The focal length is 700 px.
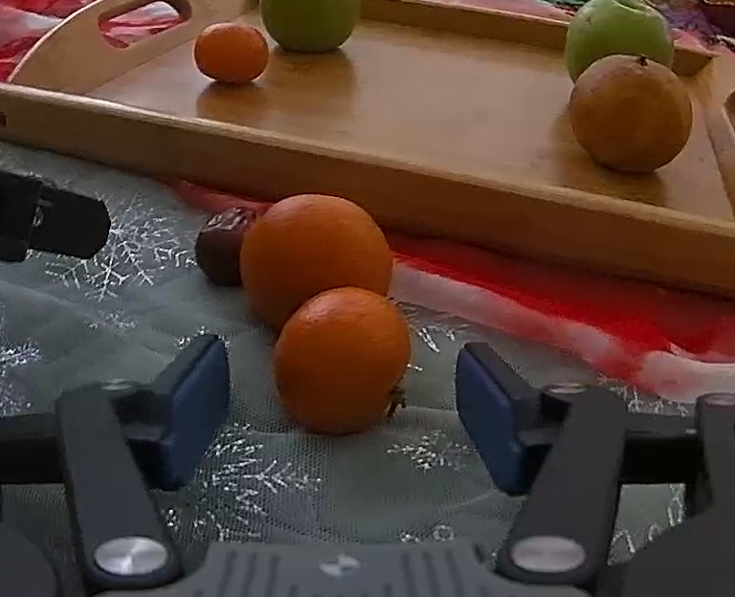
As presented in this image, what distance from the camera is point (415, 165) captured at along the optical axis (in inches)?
9.03

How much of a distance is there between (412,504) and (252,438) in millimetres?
40

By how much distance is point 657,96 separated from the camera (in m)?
0.250

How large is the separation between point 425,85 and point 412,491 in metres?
0.242

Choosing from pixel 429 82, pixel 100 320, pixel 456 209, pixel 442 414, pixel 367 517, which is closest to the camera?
pixel 367 517

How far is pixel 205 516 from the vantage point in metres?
0.143

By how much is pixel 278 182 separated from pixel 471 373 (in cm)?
14.2

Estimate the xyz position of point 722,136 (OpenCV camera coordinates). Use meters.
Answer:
(0.170, -0.071, 0.305)

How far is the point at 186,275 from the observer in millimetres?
212

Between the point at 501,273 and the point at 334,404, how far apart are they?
0.091 metres

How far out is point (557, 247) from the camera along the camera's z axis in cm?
22.5

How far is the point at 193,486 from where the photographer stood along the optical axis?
0.151 m

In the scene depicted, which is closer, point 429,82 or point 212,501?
point 212,501

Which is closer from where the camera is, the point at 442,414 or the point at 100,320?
the point at 442,414

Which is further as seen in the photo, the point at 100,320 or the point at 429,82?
the point at 429,82

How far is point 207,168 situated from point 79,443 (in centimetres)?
18.4

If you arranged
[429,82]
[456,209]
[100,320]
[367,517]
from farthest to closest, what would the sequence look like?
1. [429,82]
2. [456,209]
3. [100,320]
4. [367,517]

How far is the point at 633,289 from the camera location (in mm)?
220

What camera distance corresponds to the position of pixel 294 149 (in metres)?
0.236

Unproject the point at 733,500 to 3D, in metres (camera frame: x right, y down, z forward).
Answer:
(0.038, 0.023, 0.066)

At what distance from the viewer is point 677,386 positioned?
17.5cm

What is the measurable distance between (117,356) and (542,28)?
344mm

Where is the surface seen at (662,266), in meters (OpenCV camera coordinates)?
(0.095, -0.008, 0.216)
